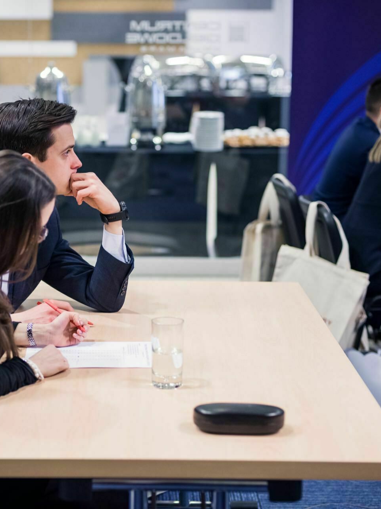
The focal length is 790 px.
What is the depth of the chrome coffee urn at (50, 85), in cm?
554.3
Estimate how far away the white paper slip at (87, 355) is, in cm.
186.0
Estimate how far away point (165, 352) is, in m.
1.669
